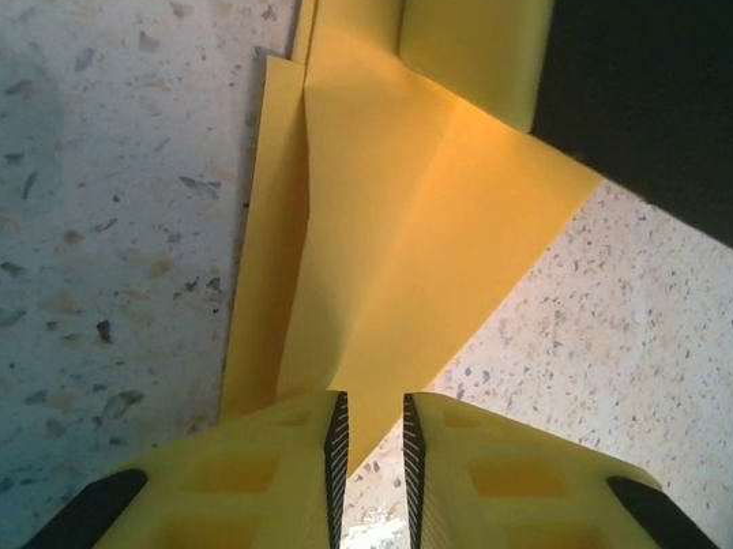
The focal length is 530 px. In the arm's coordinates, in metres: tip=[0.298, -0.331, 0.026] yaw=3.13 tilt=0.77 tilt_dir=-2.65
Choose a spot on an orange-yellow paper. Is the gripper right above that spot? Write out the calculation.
Orange-yellow paper: at (438, 202)
Going straight down, the gripper lands at: (328, 387)
Offset right in the image ≈ 0.030 m
Offset up in the image ≈ 0.034 m
Image right, in the arm's axes = (cos(yaw), sin(yaw)) = (cos(3.13), sin(3.13)) = (-1.000, 0.012)
Image up, in the arm's axes = (-sin(yaw), cos(yaw)) = (-0.012, -1.000)
Move = offset right × image right + offset up × image up = 0.030 × (-1.000, 0.012) + 0.034 × (-0.012, -1.000) = (-0.030, -0.034) m
Goal = tip + move = (0.298, -0.331) + (-0.030, -0.034) = (0.268, -0.365) m
Length of the move = √((-0.030)² + (-0.034)²) = 0.045 m
Lined up (within 0.02 m)? 0.045 ≥ 0.02, so no
